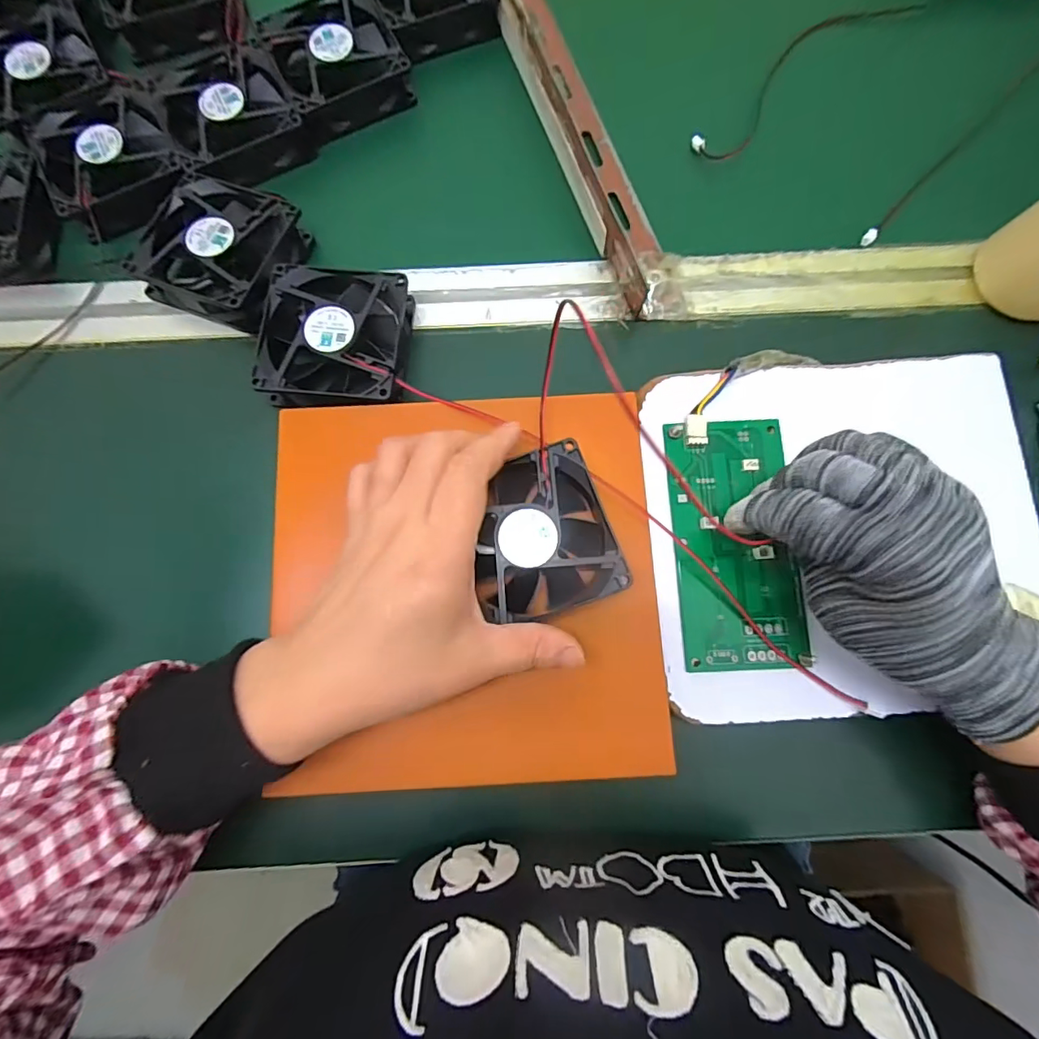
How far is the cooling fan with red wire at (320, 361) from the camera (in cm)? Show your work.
Opposite edges: (258, 336), (412, 335)
True span ≈ 9.1 cm
Span in the image = √((412 − 258)² + (336 − 335)²) = 154 px
Focal length ≈ 500 px
Distance = focal length × true span ÷ span in the image = 500 × 9.1 ÷ 154 = 29.5 cm
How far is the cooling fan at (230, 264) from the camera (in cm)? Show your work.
Opposite edges: (263, 190), (180, 310)
True span ≈ 9.0 cm
Span in the image = √((263 − 180)² + (310 − 190)²) = 146 px
Distance = focal length × true span ÷ span in the image = 500 × 9.0 ÷ 146 = 30.8 cm
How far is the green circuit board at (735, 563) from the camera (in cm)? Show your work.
Opposite edges: (722, 421), (747, 671)
True span ≈ 13.5 cm
Span in the image = √((747 − 722)² + (671 − 421)²) = 251 px
Distance = focal length × true span ÷ span in the image = 500 × 13.5 ÷ 251 = 26.9 cm
